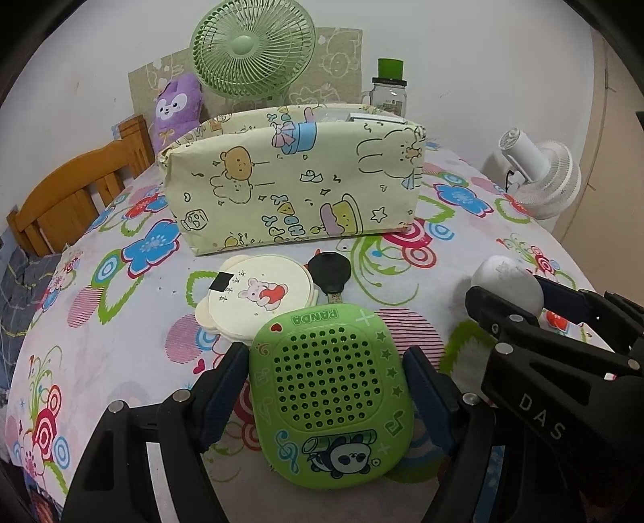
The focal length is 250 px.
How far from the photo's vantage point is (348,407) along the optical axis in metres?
0.099

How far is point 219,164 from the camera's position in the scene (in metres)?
0.138

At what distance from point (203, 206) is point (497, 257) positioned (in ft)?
0.677

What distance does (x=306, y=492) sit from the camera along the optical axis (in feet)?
0.278

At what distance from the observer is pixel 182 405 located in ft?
0.214

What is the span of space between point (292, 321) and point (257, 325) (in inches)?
1.15

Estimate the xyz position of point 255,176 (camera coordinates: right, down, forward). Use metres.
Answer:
(-0.046, -0.070, 0.150)

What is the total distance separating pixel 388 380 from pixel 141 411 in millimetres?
105

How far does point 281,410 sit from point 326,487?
41mm

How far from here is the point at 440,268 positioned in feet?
0.599

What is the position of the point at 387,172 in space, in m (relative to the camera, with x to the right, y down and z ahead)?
(0.046, -0.079, 0.164)

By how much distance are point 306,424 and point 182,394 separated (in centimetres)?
5.4

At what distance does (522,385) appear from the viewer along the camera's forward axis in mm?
53

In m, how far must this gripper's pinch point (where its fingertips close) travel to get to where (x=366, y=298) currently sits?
0.050

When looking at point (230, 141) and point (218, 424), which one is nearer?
point (218, 424)

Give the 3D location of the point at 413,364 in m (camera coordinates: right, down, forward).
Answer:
(0.038, 0.036, 0.098)

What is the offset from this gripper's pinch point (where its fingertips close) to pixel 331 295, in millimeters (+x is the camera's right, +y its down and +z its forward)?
(5, -25, 33)

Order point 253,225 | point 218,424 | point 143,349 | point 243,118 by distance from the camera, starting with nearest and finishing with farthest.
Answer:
point 218,424
point 143,349
point 253,225
point 243,118

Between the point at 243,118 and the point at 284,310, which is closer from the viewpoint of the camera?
the point at 284,310

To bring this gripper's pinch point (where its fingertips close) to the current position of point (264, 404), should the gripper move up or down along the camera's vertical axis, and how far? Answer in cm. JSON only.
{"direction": "down", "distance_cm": 2.0}

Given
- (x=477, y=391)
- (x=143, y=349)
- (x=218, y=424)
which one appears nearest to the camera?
(x=218, y=424)

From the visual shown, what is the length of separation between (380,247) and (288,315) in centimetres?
10.9

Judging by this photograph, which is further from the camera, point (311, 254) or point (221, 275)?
point (311, 254)

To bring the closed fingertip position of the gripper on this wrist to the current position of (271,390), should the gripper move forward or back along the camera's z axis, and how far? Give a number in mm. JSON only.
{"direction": "back", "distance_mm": 27}

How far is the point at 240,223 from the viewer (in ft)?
0.587

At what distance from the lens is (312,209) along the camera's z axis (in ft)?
0.584

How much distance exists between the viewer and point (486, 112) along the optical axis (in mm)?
502
